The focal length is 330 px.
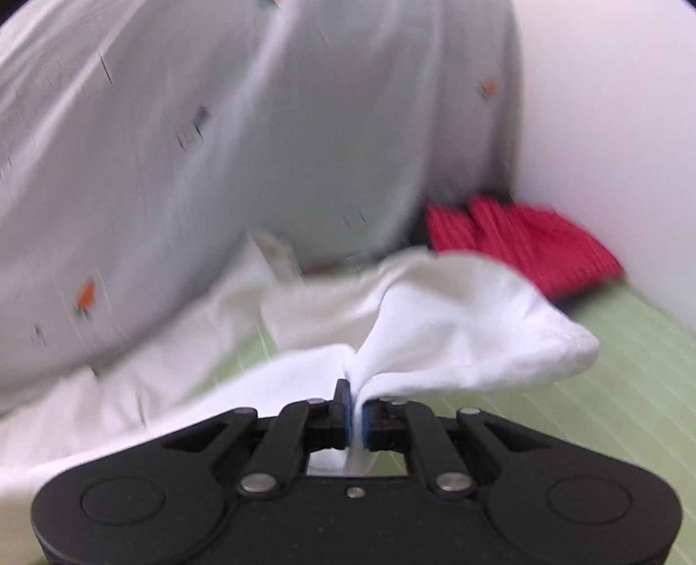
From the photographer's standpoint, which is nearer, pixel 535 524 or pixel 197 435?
pixel 535 524

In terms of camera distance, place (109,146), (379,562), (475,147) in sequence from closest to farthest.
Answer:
1. (379,562)
2. (109,146)
3. (475,147)

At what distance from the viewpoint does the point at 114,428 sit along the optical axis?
0.287 meters

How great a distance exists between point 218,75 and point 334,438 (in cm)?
40.3

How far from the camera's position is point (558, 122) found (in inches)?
16.45

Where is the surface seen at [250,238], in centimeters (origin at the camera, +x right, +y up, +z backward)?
(-13.9, 6.3, -46.2)

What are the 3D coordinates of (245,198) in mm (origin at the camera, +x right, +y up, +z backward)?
(-136, 112, -422)

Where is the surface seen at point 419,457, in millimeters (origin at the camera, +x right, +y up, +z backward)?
(15, -36, -62)

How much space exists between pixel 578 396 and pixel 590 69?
17.56 inches

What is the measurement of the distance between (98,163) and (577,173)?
0.686m

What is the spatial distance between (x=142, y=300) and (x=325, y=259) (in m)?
0.299

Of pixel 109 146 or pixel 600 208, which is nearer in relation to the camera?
pixel 109 146

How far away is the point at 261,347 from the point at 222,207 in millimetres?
190

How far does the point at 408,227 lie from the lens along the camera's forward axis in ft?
1.705

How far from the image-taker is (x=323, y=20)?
324 mm

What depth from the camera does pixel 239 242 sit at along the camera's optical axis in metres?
0.458

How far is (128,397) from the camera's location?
341 mm

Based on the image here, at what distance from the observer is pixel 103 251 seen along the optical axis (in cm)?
37.2

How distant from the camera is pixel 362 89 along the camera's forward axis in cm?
39.3

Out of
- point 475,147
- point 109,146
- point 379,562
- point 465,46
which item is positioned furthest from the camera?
point 475,147

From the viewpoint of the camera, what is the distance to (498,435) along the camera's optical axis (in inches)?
2.86

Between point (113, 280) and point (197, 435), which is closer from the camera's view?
point (197, 435)

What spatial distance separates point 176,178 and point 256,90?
14.5 cm
